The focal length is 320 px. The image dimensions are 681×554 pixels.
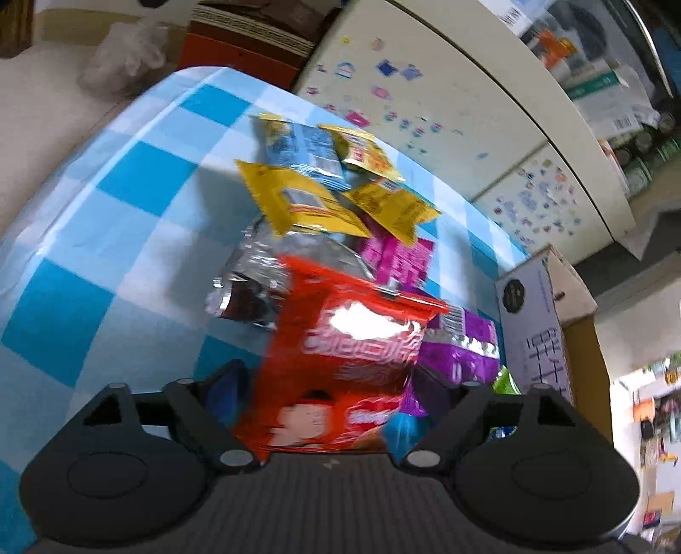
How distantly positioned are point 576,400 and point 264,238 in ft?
1.475

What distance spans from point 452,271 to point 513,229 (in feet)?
0.723

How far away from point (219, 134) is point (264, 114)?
5.4cm

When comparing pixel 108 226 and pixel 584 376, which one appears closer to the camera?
pixel 108 226

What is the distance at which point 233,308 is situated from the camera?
146 millimetres

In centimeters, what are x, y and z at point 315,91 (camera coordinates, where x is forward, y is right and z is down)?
(29.6, -1.7, -21.9)

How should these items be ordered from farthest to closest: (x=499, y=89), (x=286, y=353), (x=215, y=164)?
(x=499, y=89), (x=215, y=164), (x=286, y=353)

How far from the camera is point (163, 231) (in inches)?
6.67

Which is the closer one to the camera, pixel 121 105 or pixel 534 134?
pixel 534 134

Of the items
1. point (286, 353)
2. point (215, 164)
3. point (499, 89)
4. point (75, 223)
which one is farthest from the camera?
point (499, 89)

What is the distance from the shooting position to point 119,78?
44.3 cm

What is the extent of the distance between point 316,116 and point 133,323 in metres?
0.272

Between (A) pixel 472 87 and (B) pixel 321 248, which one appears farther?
(A) pixel 472 87

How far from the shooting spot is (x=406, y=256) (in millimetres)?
242

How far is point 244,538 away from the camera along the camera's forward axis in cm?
3.9

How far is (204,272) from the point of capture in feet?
0.567

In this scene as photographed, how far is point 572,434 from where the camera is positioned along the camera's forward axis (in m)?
0.056

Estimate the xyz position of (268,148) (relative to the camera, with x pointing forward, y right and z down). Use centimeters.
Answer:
(23.3, -5.0, -11.5)

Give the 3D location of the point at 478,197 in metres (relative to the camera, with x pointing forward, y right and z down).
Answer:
(0.386, 0.201, -0.130)

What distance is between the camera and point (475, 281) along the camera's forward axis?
31.0 cm

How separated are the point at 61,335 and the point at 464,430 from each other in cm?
17.7

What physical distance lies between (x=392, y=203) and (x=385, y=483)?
0.221 meters

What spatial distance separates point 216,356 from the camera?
0.157 metres
